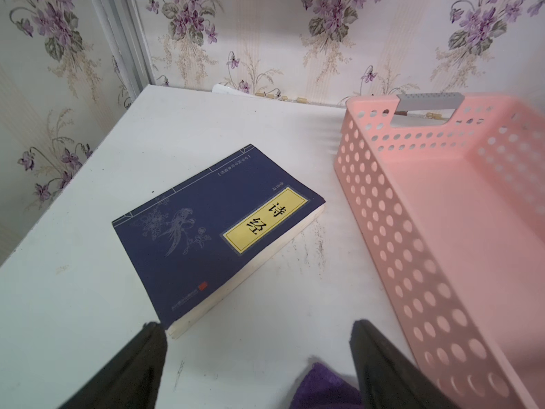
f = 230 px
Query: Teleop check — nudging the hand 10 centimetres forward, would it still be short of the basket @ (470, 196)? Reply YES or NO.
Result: YES
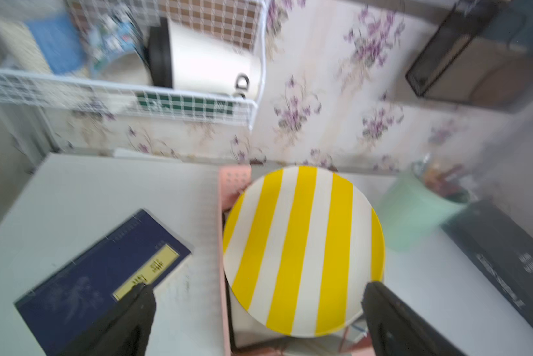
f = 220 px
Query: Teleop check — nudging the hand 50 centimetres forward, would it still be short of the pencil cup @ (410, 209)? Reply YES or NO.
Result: NO
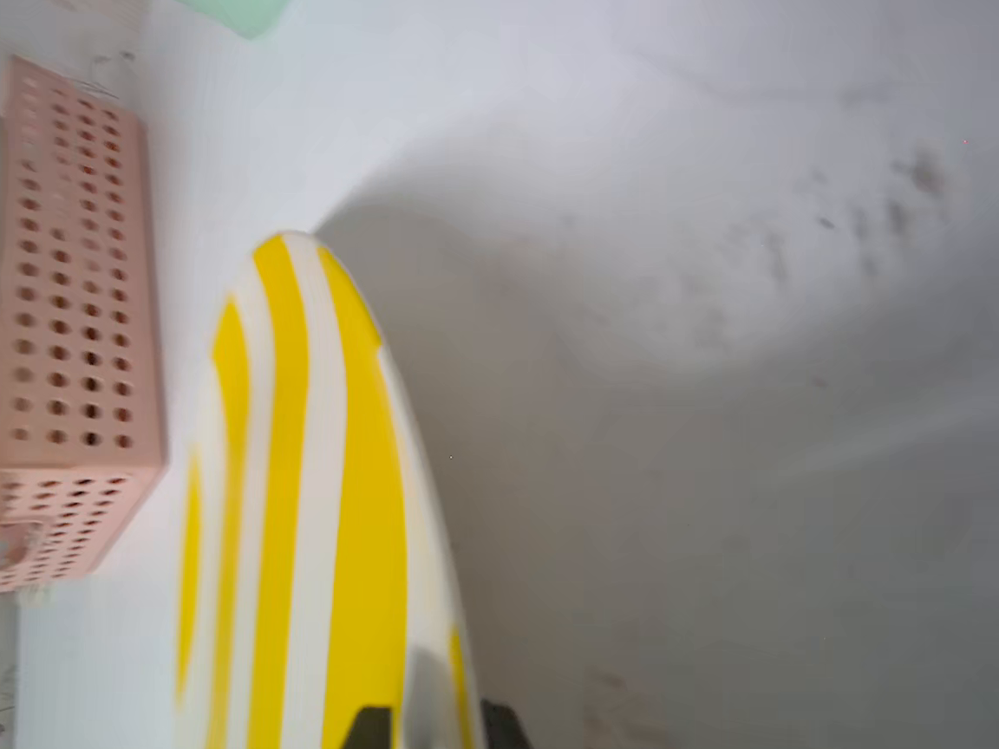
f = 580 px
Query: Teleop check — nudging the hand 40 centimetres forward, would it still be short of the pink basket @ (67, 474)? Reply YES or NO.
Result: NO
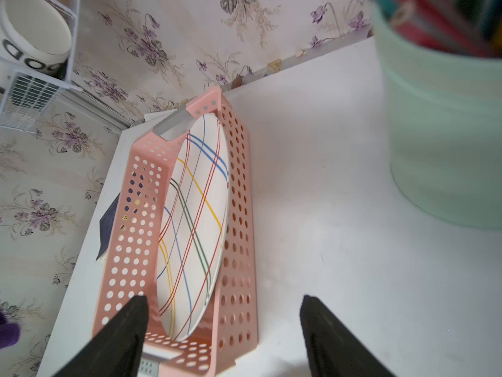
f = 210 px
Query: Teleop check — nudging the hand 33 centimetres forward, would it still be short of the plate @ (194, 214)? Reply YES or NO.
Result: NO
